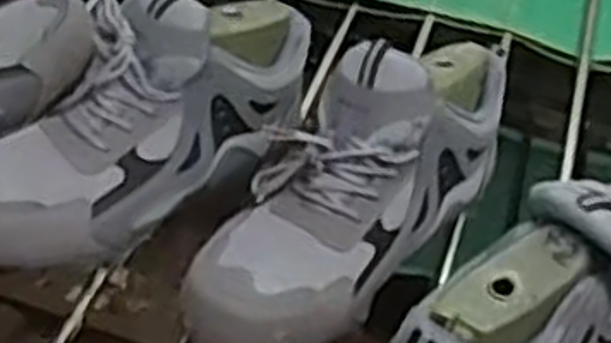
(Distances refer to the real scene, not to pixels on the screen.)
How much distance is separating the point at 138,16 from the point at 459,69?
211 mm

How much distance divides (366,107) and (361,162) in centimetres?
3.5

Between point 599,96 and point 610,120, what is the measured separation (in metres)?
0.03

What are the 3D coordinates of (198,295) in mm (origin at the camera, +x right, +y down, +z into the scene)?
(-61, 70, 623)

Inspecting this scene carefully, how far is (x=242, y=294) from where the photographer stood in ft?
2.02

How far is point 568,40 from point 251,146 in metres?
0.35

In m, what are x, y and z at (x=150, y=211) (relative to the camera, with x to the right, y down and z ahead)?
(-0.100, 0.026, 0.708)

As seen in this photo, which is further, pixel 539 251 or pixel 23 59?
pixel 23 59

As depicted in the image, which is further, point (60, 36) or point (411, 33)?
point (411, 33)

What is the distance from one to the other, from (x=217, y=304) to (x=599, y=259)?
213 millimetres

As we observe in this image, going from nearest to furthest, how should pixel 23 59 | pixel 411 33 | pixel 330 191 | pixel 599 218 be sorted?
pixel 599 218 < pixel 330 191 < pixel 23 59 < pixel 411 33

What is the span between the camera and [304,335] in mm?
633

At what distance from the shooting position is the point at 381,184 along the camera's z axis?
0.66 m

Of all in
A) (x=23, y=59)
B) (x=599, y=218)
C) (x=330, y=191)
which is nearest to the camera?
(x=599, y=218)

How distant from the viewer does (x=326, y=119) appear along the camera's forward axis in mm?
668

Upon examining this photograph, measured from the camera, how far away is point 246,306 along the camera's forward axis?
0.62 meters

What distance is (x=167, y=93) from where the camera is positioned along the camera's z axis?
696 mm

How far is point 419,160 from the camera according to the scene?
66.8 centimetres

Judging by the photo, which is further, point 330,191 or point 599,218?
point 330,191

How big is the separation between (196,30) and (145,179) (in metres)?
0.10

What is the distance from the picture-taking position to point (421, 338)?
0.56m

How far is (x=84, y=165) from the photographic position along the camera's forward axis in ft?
2.25

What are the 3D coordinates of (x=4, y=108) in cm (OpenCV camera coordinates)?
(-21.1, -4.4, 76.6)
